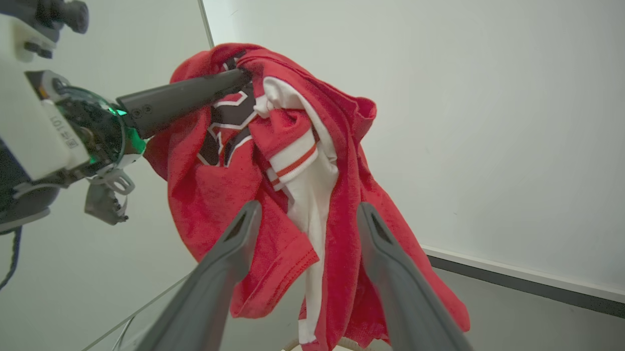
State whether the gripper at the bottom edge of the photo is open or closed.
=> The gripper is open.
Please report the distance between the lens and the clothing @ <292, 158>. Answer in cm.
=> Around 15.2 centimetres.
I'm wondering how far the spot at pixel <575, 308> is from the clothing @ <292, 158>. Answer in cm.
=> Approximately 76.1 centimetres.
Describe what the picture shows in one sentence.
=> A robot arm on the left holds up a red garment with white and black details in front of a plain pale wall, with two dark gripper fingers in the foreground.
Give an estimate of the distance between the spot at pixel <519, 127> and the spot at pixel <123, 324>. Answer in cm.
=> Roughly 103.4 centimetres.
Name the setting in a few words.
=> Indoors, by a plain pale wall
